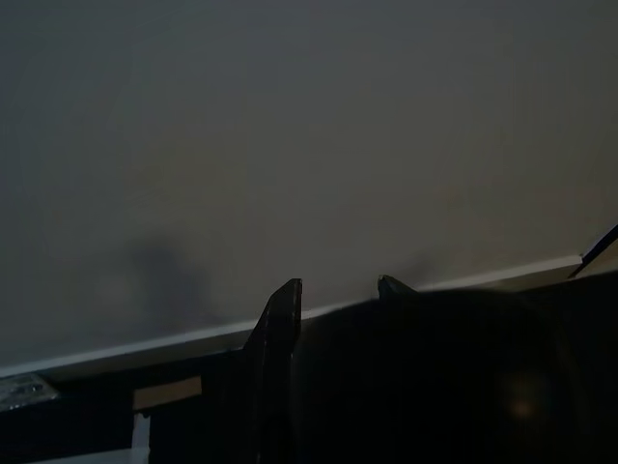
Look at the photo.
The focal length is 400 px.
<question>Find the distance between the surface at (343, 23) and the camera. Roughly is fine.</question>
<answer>about 272 mm</answer>
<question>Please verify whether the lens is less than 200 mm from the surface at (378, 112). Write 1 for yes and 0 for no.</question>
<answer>0</answer>
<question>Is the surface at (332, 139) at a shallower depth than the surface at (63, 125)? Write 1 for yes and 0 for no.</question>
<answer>0</answer>
